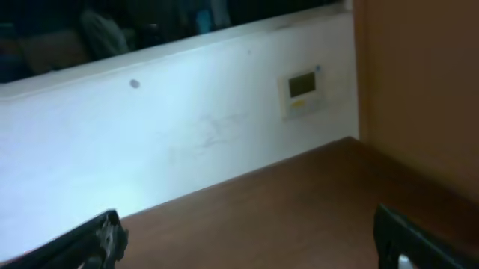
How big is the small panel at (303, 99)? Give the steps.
Physical size ≈ 12.3 cm
Edges: (297, 73), (308, 114)
Size in pixels = √((308 − 297)² + (114 − 73)²) = 42 px
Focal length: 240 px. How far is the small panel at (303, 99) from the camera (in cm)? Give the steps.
Distance from the camera = focal length × physical size / size in pixels = 240 × 12.3 / 42 = 70.3 cm
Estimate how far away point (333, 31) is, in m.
0.628
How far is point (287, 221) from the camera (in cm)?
52.9
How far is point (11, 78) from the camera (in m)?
0.504
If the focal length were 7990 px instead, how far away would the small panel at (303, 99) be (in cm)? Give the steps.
Distance from the camera = focal length × physical size / size in pixels = 7990 × 12.3 / 42 = 2339.9 cm
